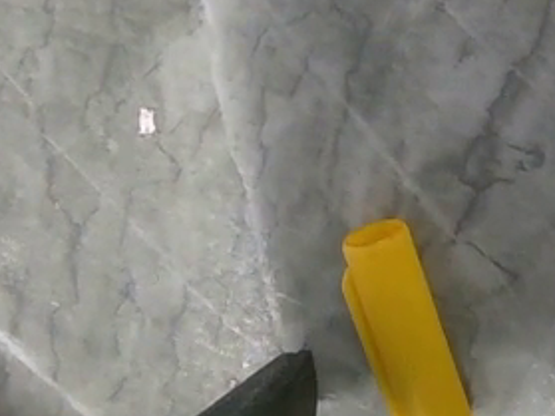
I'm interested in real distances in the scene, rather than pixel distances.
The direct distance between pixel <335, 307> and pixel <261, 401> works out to 3.6 centimetres.
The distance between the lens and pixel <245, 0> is 13.4 centimetres.
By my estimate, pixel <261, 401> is 11.6 centimetres from the camera.
